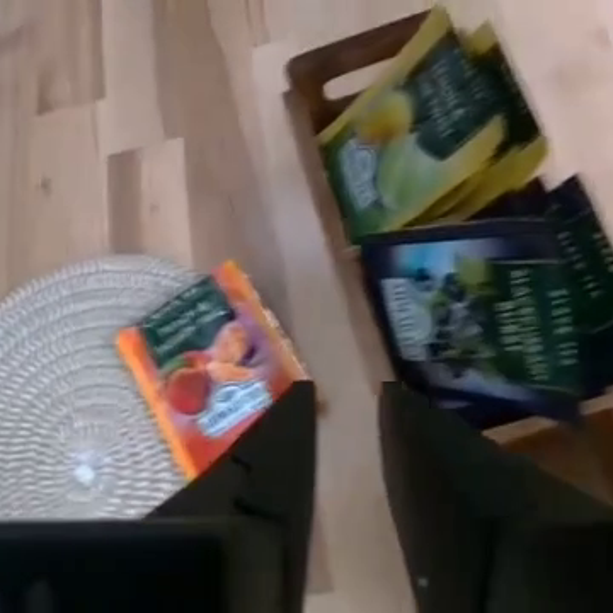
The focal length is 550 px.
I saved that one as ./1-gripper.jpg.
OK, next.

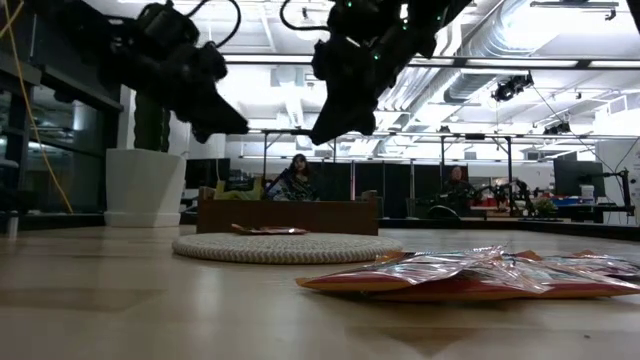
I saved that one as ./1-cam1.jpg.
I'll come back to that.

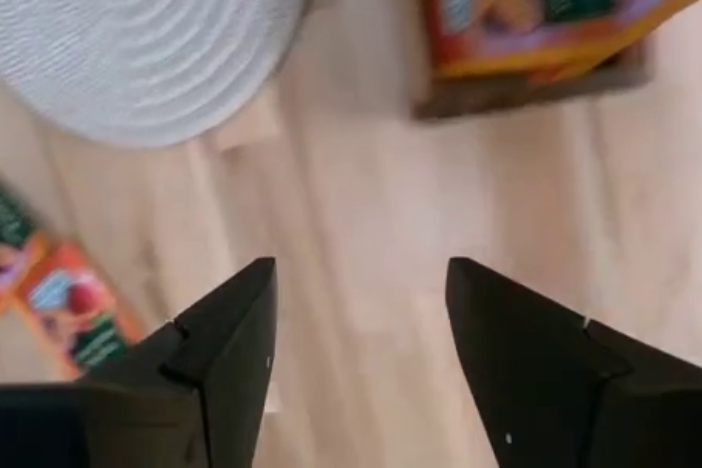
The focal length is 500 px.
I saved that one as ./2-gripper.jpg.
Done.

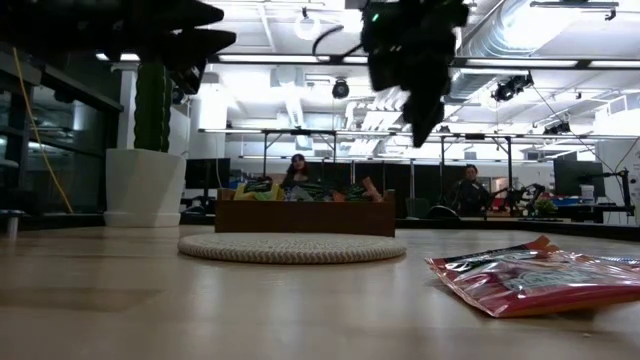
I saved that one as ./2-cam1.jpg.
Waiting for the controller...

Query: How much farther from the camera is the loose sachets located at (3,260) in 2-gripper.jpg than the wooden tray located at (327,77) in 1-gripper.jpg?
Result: 49 mm.
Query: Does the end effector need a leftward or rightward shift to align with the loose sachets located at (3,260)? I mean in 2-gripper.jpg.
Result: Left.
